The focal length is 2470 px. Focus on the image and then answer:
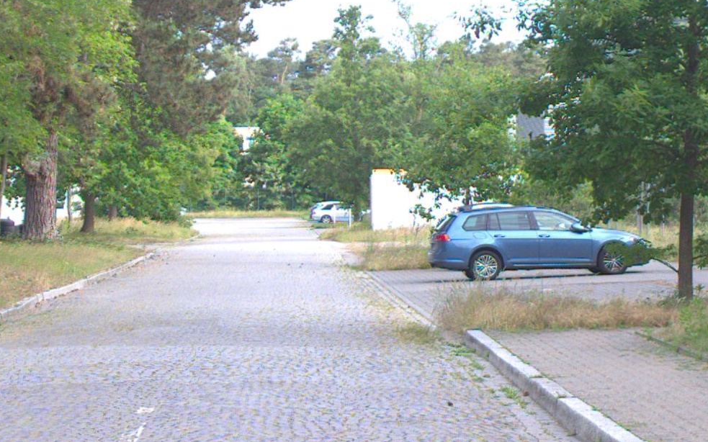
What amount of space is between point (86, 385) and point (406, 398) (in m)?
2.81

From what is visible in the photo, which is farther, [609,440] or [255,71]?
[255,71]

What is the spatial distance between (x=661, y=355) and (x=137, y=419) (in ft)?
23.3

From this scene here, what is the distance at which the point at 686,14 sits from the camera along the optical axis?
28962mm

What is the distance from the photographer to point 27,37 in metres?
34.6

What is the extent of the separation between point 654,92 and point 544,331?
9.41ft

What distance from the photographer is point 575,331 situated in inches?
1060

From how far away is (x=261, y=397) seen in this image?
19587 millimetres

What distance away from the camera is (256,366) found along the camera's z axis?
23.0m

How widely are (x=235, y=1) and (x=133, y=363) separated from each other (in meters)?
42.5

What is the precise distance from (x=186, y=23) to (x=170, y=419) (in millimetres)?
47136

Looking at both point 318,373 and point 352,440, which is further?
point 318,373

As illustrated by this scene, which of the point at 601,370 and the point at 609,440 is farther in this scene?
the point at 601,370

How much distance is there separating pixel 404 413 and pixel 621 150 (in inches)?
423

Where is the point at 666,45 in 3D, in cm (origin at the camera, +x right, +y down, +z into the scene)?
(370, -207, 2930)

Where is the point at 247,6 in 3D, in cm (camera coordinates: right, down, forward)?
(-304, -608, 7019)

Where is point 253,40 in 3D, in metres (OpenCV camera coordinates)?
(-3.06, -5.48, 75.55)

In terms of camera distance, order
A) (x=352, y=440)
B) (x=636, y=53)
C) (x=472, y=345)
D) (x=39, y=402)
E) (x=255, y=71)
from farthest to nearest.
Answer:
(x=255, y=71) → (x=636, y=53) → (x=472, y=345) → (x=39, y=402) → (x=352, y=440)

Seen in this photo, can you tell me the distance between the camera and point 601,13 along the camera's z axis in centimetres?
2784

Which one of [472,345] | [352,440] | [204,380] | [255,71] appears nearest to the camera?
[352,440]

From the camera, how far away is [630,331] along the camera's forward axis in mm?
27086

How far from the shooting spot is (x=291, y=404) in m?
18.8

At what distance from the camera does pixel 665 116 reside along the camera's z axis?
1093 inches
